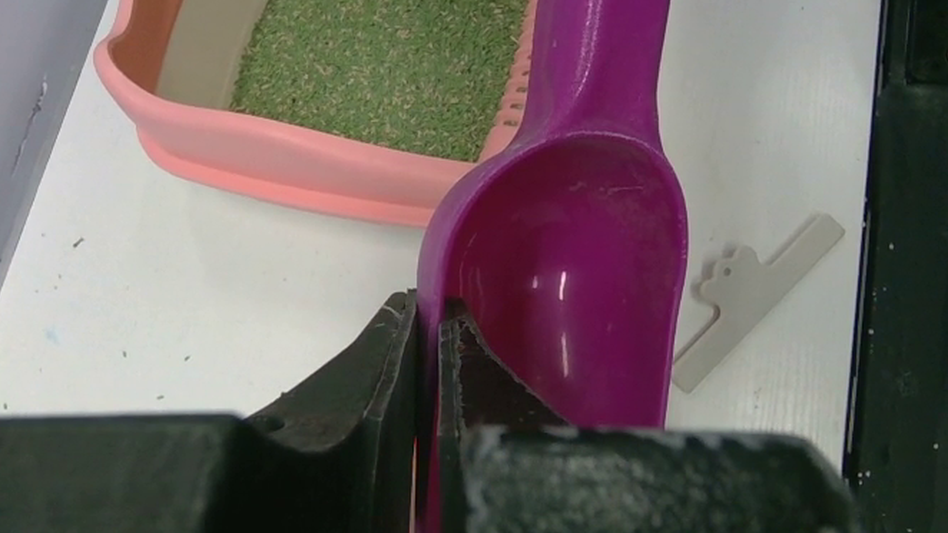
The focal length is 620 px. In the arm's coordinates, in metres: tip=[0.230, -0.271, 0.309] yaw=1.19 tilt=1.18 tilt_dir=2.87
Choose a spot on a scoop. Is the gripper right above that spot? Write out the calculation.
Scoop: at (553, 247)
Where the gripper would land: (562, 377)
Gap right in the picture ≈ 0.028 m
Gap up in the picture ≈ 0.014 m
Picture right, in the arm's axes = (cos(yaw), sin(yaw)) = (cos(1.19), sin(1.19)) = (0.372, 0.928)
Picture up, in the arm's axes = (-sin(yaw), cos(yaw)) = (-0.928, 0.372)
Move = gap right · picture right + gap up · picture up = 0.028 · (0.372, 0.928) + 0.014 · (-0.928, 0.372) = (-0.003, 0.031) m
Goal = tip + move = (0.230, -0.271) + (-0.003, 0.031) = (0.227, -0.240) m
Length of the move = √((-0.003)² + 0.031²) = 0.031 m
Lined up (within 0.02 m)? 0.031 ≥ 0.02, so no
